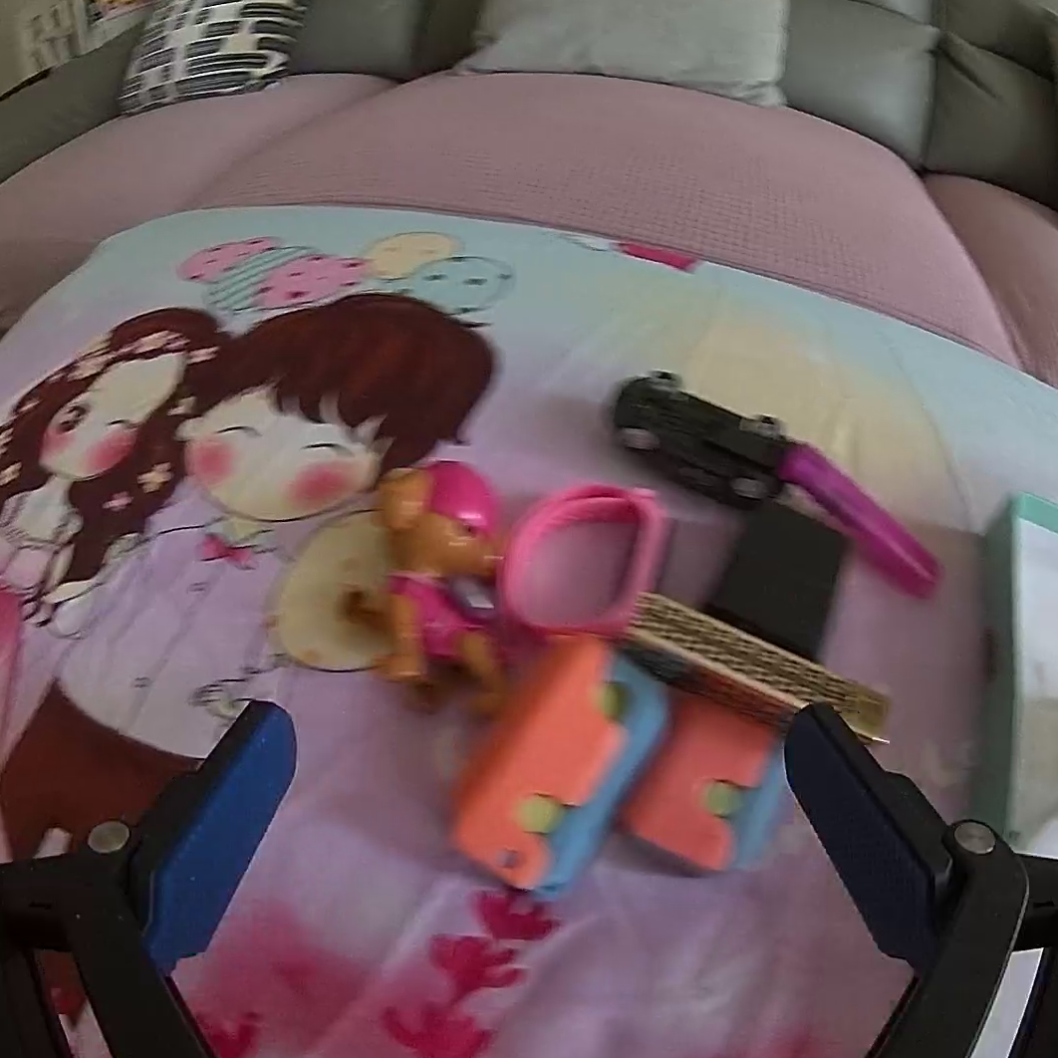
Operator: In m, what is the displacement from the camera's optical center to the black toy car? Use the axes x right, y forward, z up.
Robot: (0.066, 0.215, 0.031)
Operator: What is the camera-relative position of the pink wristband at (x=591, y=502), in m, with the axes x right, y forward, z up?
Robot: (0.019, 0.209, 0.012)
